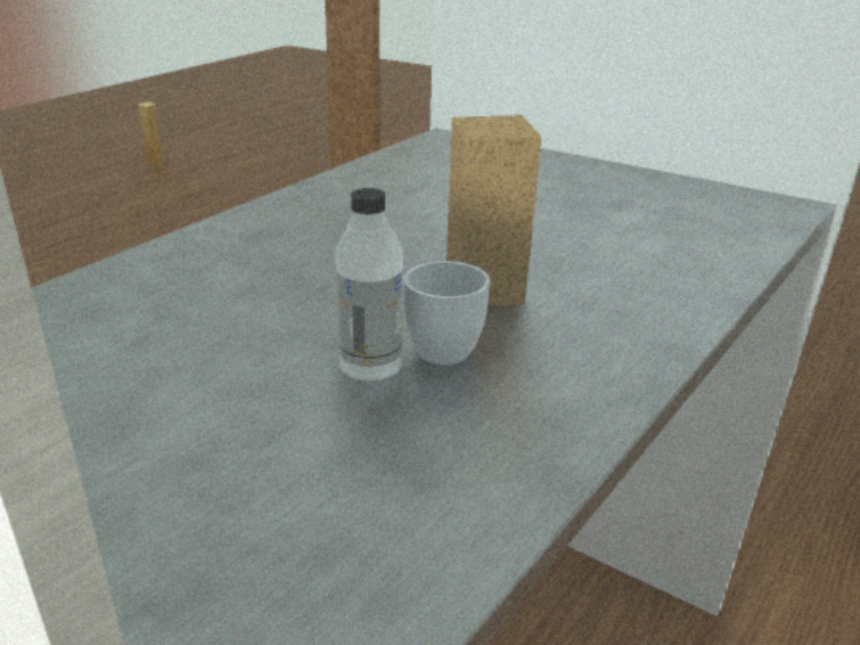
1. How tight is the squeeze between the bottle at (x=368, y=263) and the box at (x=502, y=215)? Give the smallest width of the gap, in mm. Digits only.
119
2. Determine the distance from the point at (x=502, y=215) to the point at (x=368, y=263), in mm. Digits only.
202
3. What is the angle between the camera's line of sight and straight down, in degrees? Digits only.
62
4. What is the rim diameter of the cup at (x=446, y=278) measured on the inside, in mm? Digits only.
73
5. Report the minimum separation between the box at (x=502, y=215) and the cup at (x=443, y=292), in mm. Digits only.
57
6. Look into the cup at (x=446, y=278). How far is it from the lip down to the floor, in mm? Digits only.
71
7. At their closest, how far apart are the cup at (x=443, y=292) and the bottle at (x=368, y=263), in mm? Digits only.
5
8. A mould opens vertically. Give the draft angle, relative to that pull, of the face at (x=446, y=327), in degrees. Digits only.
6
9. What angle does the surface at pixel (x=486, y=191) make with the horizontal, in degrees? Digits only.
90
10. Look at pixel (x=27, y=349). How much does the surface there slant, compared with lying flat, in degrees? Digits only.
90
